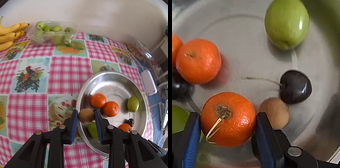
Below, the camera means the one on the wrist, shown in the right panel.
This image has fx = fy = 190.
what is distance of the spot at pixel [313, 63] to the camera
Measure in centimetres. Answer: 16.0 cm.
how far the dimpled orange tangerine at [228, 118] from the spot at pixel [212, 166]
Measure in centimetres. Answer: 7.5 cm.
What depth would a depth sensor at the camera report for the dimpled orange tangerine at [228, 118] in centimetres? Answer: 10.7 cm.
